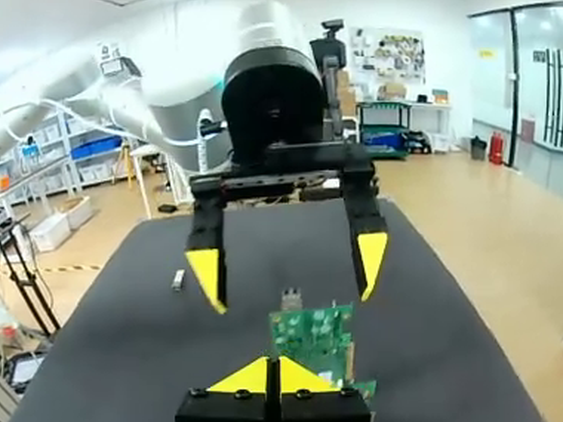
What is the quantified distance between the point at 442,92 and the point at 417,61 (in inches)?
23.20

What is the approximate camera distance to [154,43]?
3.802 m

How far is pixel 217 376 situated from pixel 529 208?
10.233ft

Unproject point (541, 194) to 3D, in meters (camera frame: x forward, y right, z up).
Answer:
(2.557, 2.825, 0.283)

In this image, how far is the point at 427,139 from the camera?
3976 millimetres

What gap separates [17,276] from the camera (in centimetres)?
122.2

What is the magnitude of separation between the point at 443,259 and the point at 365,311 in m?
1.596

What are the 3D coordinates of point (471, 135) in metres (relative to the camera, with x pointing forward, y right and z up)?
(4.249, 3.003, 1.295)

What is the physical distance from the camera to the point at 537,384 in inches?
32.27

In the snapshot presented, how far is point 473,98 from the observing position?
4.025 metres

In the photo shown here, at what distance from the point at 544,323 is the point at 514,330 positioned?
0.724 feet

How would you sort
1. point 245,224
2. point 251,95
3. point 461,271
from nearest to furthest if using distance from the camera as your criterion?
point 251,95
point 245,224
point 461,271

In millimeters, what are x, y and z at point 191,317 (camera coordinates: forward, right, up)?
(444, -138, -160)

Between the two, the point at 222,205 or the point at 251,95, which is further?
the point at 222,205

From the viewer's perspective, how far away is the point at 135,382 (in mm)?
328

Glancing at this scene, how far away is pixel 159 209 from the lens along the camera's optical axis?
3.060 metres

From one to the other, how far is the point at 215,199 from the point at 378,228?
11.5 cm

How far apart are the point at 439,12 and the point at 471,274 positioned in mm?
4090

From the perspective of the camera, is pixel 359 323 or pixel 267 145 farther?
pixel 359 323

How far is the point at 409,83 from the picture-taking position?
4.003m

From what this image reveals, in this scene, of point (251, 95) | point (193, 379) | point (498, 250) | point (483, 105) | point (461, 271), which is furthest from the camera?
point (483, 105)

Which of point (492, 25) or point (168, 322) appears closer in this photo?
point (168, 322)

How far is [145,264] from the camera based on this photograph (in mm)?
605
